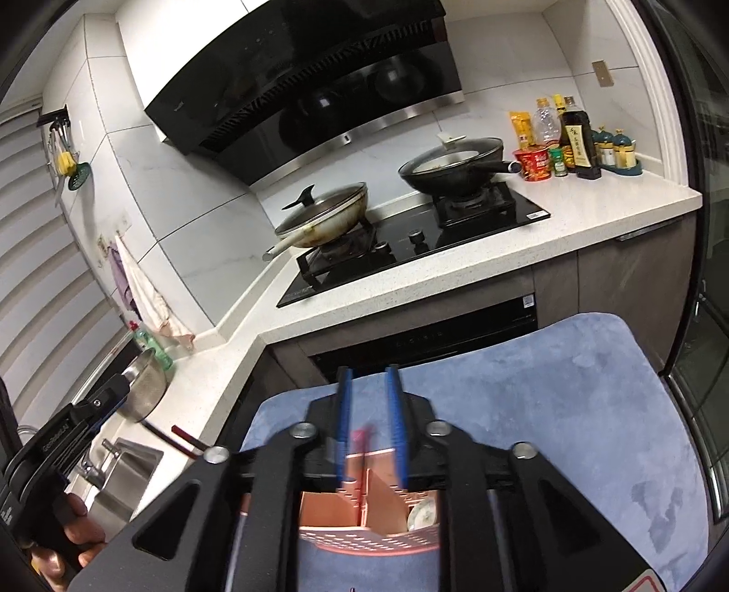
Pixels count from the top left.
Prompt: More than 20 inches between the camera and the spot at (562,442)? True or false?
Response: False

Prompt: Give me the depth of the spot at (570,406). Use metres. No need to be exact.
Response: 0.26 metres

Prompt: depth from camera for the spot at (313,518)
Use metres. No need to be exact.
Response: 0.20 metres

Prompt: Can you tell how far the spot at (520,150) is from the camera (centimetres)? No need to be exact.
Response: 77 centimetres

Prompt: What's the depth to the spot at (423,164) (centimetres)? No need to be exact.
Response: 78 centimetres

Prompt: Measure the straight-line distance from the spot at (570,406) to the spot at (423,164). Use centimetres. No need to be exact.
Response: 76 centimetres

